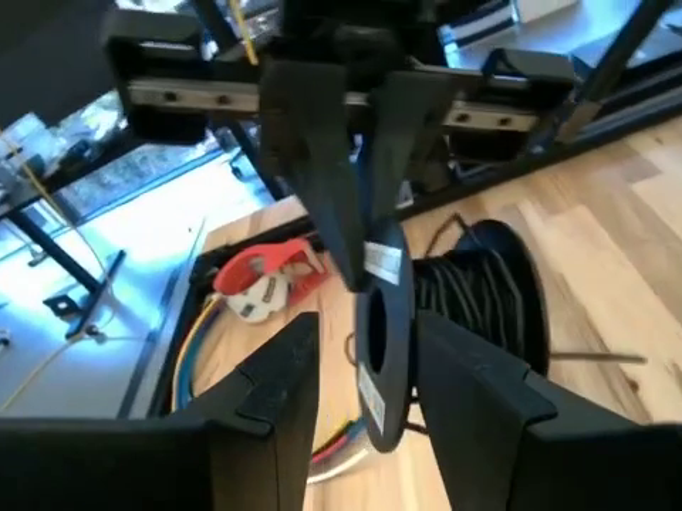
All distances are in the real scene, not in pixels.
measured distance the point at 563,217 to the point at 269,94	16 inches
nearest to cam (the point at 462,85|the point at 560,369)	The point at 462,85
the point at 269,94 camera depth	7 inches
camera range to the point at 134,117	8 inches
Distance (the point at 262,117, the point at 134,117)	2 inches
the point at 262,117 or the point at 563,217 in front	The point at 262,117
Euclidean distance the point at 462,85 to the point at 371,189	3 inches
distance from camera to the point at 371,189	7 inches
